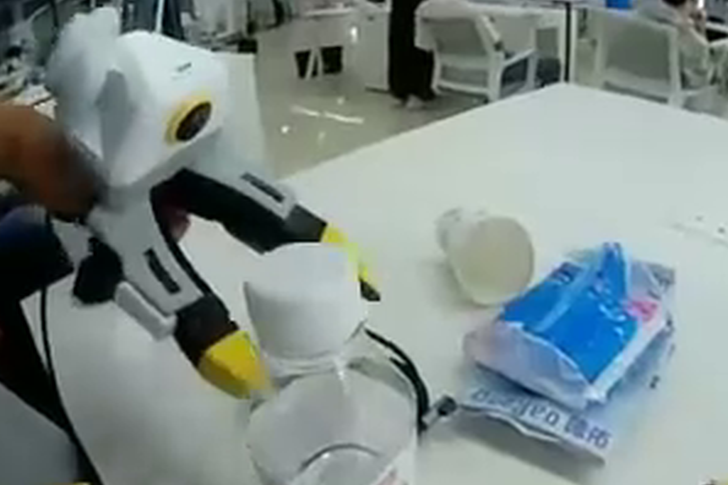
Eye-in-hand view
If a portrait-mode effect kept the foreground crisp and blurred the background, which of the blue packet seen at 584,327 or the bottle seen at 332,461 would end up blurrier?
[A] the bottle
[B] the blue packet
[B] the blue packet
Mirror the photo across its vertical centre line. From the bottle seen at 332,461, which way is the blue packet seen at 584,327 now, right or left?
[A] left
[B] right
[A] left
If x increases rightward in the image, is the image x of the bottle seen at 332,461 minus the image x of the blue packet seen at 584,327 positive or negative?
[A] positive
[B] negative
[B] negative
